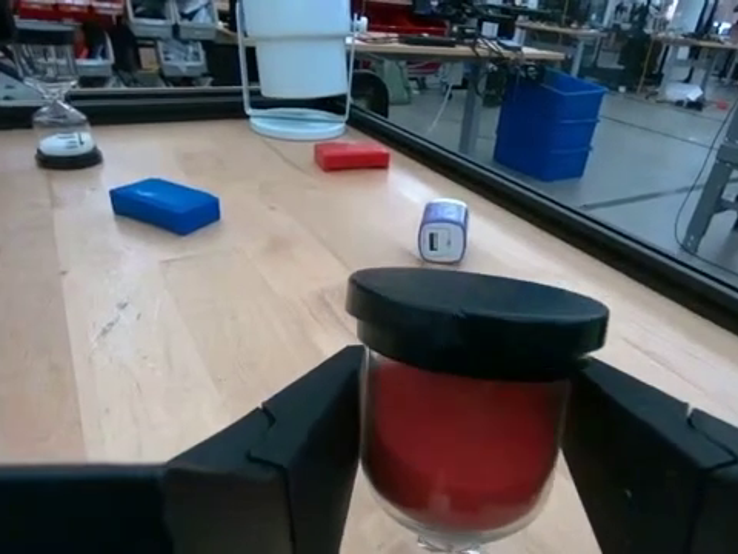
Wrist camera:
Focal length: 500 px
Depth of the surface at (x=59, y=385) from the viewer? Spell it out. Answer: Twenty centimetres
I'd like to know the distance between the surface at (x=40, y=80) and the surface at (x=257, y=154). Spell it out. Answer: Seventeen centimetres
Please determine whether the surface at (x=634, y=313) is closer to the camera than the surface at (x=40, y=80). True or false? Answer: True
